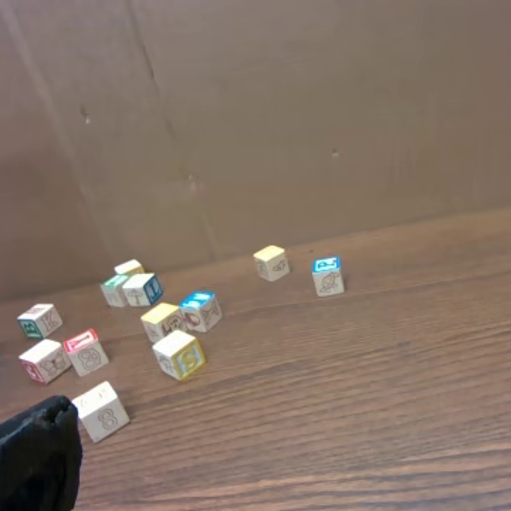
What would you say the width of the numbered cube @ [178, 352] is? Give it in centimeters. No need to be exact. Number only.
4
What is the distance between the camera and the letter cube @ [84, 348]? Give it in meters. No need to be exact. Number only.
0.45
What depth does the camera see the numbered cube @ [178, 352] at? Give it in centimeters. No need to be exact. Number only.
41
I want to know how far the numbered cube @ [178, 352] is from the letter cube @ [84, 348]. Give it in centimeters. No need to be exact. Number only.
12
